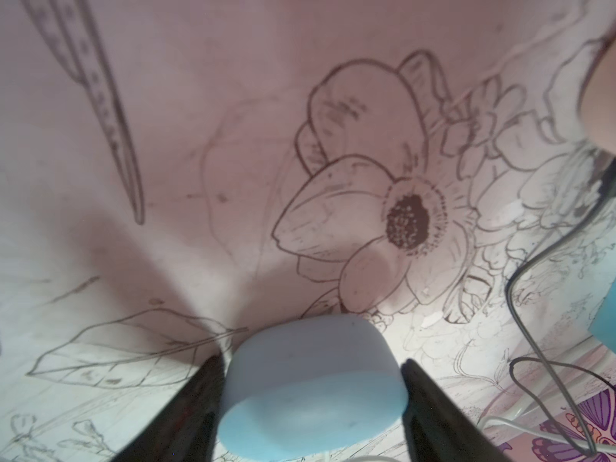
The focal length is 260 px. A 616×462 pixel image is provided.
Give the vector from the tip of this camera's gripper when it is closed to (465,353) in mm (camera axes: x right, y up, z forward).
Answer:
(100, -26, 71)

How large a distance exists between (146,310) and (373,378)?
0.067 m

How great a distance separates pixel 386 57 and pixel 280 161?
0.098 ft

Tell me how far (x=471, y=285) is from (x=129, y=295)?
0.130 metres

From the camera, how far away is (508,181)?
0.083 metres

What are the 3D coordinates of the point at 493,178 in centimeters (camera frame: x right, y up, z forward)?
(5.9, 1.6, 8.0)

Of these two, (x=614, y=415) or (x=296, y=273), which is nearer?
(x=296, y=273)

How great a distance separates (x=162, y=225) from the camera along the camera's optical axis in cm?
6.1

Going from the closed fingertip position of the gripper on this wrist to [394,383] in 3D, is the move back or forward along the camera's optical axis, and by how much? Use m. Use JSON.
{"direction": "back", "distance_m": 0.017}

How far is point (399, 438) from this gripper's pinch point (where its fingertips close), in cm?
22.7

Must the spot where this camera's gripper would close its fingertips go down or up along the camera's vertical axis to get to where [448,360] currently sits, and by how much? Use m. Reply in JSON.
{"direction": "down", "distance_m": 0.028}

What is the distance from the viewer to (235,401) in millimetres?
75

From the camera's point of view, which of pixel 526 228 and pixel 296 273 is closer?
pixel 296 273

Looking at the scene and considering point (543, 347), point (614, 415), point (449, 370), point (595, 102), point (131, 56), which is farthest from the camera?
point (614, 415)

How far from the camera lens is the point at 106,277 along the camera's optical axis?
0.065 m

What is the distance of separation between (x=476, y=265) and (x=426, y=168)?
0.061 meters

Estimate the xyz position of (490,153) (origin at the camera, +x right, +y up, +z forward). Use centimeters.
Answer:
(5.4, 2.1, 7.4)

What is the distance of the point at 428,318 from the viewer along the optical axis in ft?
0.405

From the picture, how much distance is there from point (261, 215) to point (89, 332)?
5.8cm

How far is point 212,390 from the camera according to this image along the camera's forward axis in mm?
83

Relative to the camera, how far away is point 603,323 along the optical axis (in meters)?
0.196

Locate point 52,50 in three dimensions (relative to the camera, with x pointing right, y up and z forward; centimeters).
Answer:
(-3.9, 2.6, 4.0)

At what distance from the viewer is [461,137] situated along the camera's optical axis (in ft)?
0.224

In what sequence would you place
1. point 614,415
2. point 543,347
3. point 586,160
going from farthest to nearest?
point 614,415
point 543,347
point 586,160

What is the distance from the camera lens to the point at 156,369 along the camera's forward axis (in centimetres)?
9.0

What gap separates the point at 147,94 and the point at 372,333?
8.4 centimetres

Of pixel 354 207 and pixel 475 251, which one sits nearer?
pixel 354 207
